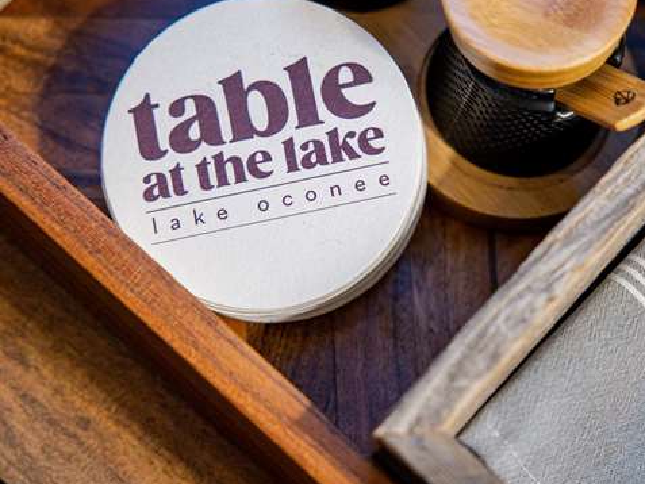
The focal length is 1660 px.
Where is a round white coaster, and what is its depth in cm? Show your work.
Pixel: (267, 156)
Edge pixels: (150, 45), (383, 272)
Size in the image = sqrt((383 - 150)**2 + (272 - 45)**2) = 325 px
True size ~ 10.1 cm
Depth = focal length * true size / size in the image = 1660 * 10.1 / 325 = 51.6 cm
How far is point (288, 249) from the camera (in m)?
0.51
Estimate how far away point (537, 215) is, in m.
0.53
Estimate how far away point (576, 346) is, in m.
0.47
